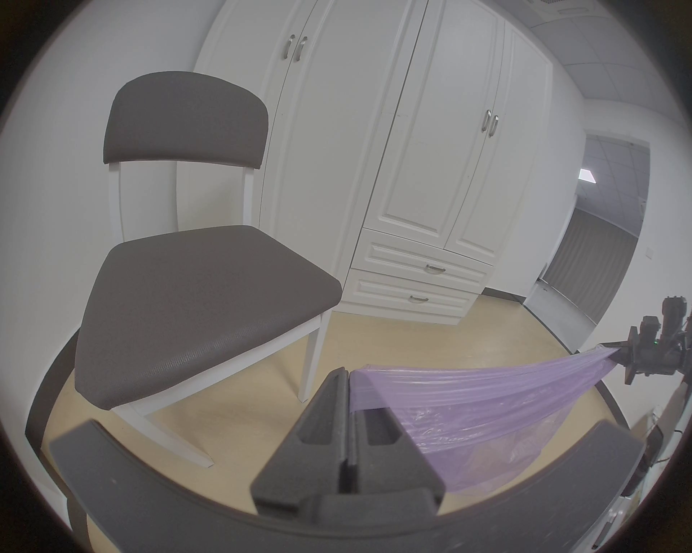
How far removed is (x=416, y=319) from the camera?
101.9cm

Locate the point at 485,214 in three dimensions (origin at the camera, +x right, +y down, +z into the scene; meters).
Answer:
(0.652, -0.296, 0.716)

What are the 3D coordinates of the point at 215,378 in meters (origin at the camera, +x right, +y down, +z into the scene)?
(-0.164, 0.128, 0.188)

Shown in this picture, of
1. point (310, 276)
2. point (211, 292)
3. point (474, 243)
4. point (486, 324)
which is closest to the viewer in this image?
point (211, 292)

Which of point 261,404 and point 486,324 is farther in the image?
point 486,324

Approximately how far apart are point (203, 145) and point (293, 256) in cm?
33.4

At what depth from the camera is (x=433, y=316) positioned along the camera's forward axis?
3.340 ft

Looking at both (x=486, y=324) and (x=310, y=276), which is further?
(x=486, y=324)

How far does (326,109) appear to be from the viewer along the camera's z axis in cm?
49.3

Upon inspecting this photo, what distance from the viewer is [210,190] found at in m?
0.586

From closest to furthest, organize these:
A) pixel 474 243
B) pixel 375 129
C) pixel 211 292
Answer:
1. pixel 211 292
2. pixel 375 129
3. pixel 474 243

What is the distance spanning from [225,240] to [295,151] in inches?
16.58

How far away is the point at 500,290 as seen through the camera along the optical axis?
1.692m

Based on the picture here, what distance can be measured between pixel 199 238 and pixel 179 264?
0.363ft

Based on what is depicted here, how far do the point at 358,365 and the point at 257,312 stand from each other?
1.981ft

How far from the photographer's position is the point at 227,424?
374mm

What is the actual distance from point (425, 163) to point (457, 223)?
0.982 ft

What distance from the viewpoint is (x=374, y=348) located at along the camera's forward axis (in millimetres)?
785

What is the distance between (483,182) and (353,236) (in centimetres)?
63.0

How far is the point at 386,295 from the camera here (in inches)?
35.70

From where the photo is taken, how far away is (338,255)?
77.6 centimetres

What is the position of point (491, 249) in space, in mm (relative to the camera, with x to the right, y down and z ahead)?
(758, -147, 812)

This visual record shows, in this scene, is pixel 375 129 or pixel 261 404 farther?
pixel 375 129
